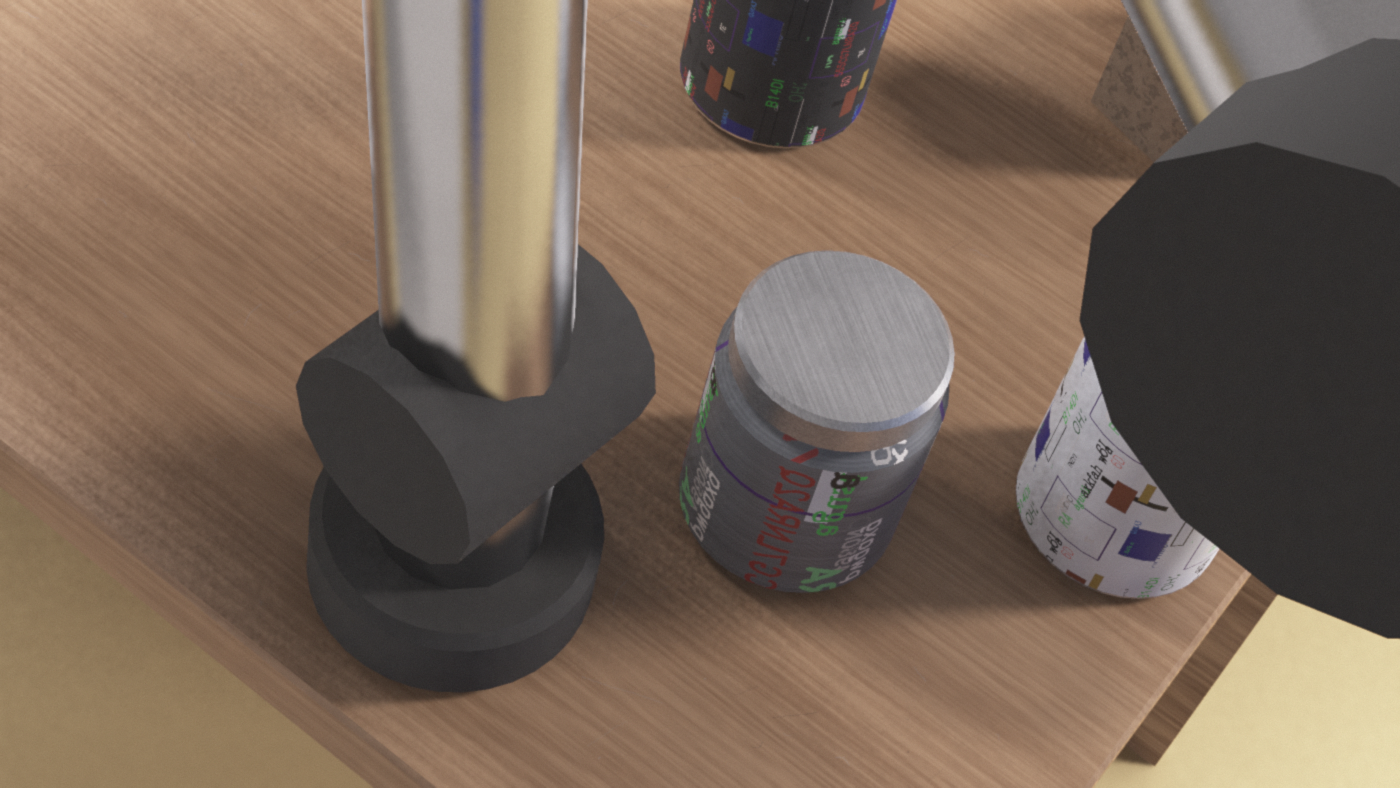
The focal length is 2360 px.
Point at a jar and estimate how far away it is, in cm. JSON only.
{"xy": [815, 420], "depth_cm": 71.6}
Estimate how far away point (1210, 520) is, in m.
0.31
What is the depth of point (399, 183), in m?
0.60
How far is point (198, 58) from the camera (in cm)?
88.8
